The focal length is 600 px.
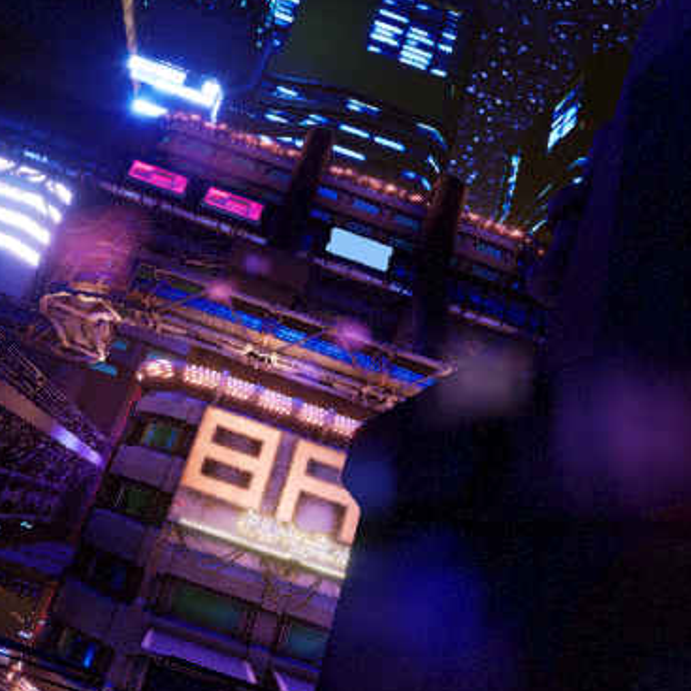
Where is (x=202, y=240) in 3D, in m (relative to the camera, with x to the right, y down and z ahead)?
(-15.34, -11.26, 61.70)

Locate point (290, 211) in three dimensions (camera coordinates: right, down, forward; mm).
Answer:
(-5633, -13290, 58330)

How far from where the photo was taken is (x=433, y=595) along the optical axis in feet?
16.3

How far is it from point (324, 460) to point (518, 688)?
2199 cm

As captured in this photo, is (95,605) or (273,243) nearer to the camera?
(95,605)

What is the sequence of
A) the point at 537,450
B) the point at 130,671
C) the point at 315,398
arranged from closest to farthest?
the point at 537,450 → the point at 130,671 → the point at 315,398

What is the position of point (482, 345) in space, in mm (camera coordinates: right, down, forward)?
(13406, -235, 62891)

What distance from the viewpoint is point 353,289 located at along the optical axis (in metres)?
64.7

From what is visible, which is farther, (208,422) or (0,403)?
(208,422)

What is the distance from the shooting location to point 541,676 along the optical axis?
367 cm

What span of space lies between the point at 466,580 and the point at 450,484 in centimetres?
72

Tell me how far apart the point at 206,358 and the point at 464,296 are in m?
36.8

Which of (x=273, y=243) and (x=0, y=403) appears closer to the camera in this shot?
(x=0, y=403)

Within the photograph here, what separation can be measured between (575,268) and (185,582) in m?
21.6

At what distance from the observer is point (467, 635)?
460 centimetres

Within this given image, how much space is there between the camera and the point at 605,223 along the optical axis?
29.7 feet

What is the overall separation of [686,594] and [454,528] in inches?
89.2

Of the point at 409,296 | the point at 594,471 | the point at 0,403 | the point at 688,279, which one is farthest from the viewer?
the point at 409,296

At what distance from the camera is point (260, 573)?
2537 cm

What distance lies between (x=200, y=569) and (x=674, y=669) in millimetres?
23899

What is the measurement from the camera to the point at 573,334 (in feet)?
29.2

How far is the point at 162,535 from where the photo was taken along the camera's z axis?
24.5 m

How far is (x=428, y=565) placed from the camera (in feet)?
17.3
